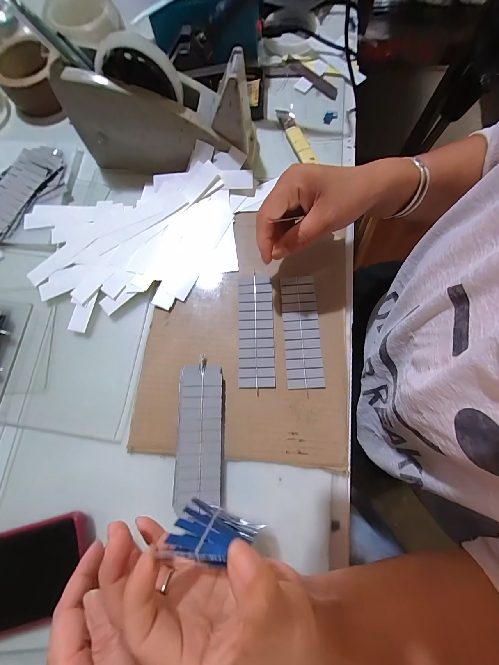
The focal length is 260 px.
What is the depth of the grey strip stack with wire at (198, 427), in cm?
26.3
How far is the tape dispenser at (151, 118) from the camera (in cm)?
30.2
